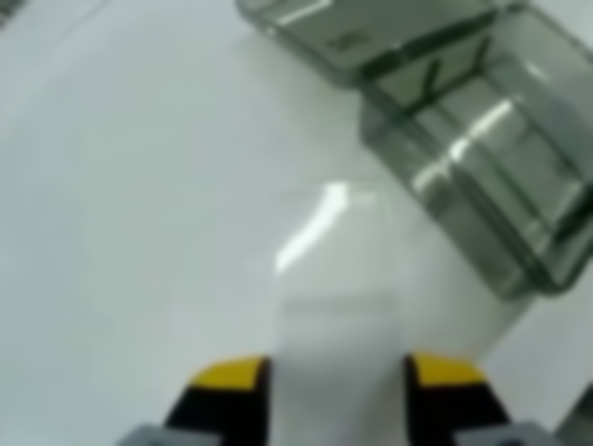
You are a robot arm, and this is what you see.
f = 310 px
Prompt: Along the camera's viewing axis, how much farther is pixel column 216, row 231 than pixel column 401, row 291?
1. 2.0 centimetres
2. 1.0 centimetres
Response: 1. 2.0 centimetres

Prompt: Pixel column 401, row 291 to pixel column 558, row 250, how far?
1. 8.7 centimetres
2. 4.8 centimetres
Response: 1. 8.7 centimetres

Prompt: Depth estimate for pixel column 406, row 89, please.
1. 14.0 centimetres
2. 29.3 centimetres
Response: 1. 14.0 centimetres

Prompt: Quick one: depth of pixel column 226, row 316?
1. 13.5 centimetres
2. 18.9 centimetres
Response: 1. 13.5 centimetres

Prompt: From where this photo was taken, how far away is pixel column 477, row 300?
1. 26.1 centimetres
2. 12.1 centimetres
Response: 2. 12.1 centimetres

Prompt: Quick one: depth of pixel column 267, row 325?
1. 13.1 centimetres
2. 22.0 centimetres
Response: 1. 13.1 centimetres

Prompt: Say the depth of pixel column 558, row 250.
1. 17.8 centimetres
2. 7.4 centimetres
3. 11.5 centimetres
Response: 3. 11.5 centimetres

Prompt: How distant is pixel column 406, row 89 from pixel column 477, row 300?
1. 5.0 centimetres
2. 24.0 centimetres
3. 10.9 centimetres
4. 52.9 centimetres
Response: 3. 10.9 centimetres

